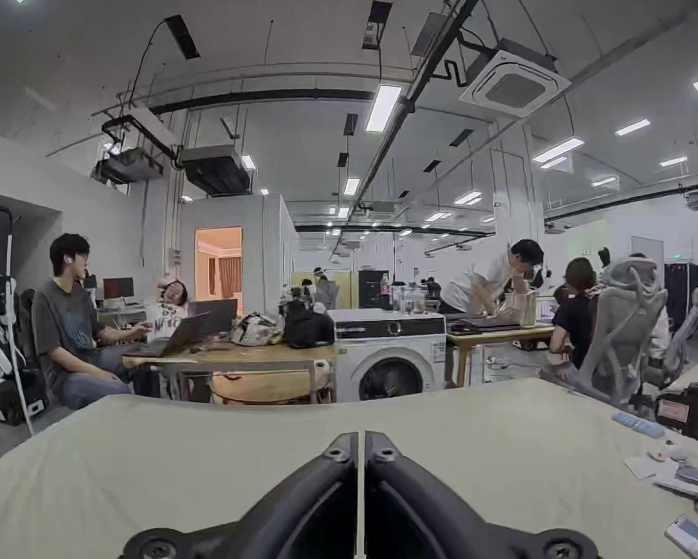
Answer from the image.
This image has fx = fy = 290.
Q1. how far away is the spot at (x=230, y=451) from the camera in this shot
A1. Around 0.66 m.

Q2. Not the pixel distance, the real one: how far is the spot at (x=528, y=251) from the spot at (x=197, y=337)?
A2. Around 2.15 m.

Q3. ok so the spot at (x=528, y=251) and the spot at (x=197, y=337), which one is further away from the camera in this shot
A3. The spot at (x=528, y=251).

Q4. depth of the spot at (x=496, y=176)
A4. Around 6.37 m.

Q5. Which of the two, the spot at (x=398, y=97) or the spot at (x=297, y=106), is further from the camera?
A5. The spot at (x=297, y=106).

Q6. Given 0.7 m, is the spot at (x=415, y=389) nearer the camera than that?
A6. No.

